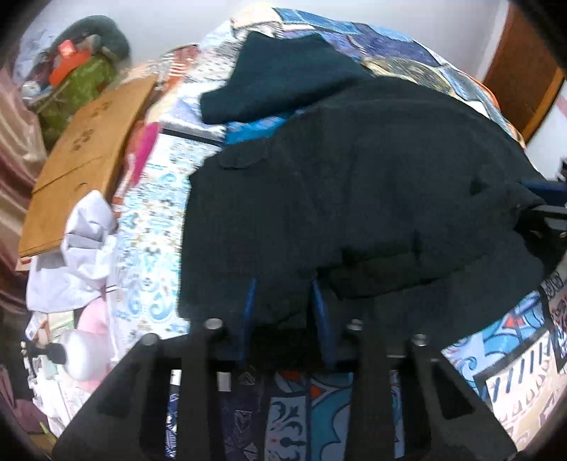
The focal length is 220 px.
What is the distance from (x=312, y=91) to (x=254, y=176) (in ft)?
0.573

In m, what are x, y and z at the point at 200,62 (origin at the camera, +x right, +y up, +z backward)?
(-0.190, 0.382, -0.365)

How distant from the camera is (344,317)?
0.267ft

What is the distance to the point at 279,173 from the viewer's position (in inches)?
6.17

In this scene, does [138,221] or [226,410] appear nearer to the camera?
[226,410]

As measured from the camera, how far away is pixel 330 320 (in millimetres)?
80

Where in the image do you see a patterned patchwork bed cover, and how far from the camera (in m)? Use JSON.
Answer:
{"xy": [152, 248], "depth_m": 0.156}

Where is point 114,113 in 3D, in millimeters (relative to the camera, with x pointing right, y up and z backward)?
(-390, 266, -333)

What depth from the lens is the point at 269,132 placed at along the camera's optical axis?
0.260 metres

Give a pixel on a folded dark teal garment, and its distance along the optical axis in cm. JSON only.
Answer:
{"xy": [283, 78], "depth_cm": 26.5}

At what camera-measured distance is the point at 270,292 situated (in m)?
0.118

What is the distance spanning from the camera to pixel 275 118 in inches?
10.59

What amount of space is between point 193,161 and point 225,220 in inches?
4.88

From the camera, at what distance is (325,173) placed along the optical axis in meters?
0.143

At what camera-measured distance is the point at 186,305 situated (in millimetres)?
132

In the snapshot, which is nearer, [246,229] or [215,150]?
[246,229]

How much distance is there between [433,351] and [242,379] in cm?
12.6

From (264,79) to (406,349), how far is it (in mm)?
348

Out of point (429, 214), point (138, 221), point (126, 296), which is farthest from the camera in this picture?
point (138, 221)
